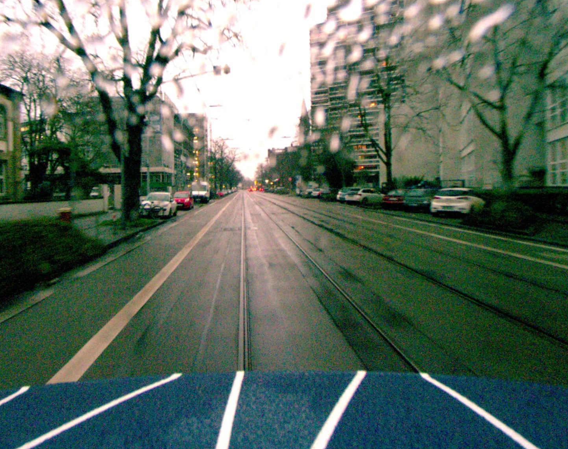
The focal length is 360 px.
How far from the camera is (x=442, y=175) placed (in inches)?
1775

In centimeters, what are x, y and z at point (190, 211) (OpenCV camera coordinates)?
(-727, -101, 2653)

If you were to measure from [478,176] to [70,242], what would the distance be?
29.1 m

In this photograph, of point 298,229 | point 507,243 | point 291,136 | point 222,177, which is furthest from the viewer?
point 222,177

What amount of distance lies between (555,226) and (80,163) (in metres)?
29.6

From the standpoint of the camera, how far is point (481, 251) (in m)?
9.96

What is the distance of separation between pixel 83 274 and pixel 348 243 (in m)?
7.14

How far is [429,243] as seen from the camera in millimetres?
11078

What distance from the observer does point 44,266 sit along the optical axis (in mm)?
7035

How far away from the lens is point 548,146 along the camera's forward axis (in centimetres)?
2598

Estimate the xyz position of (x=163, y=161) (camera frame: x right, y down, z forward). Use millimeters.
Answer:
(-24892, -12712, 69797)

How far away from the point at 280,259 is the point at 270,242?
8.14 feet

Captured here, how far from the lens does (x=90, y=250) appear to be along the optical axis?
8.64 metres

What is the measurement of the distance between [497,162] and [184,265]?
27.9 m

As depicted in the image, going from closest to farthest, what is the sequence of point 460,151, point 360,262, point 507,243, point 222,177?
point 360,262 → point 507,243 → point 460,151 → point 222,177

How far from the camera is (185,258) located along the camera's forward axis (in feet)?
28.6

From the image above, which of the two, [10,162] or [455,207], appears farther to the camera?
[10,162]

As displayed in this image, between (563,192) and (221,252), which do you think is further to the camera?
(563,192)

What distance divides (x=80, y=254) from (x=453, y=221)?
50.9 feet

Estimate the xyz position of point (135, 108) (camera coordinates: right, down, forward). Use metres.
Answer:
(-6.29, -4.84, 14.05)

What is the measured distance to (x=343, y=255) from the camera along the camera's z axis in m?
9.03

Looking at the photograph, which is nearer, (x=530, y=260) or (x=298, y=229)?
(x=530, y=260)

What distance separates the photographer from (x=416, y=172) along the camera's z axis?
4757cm
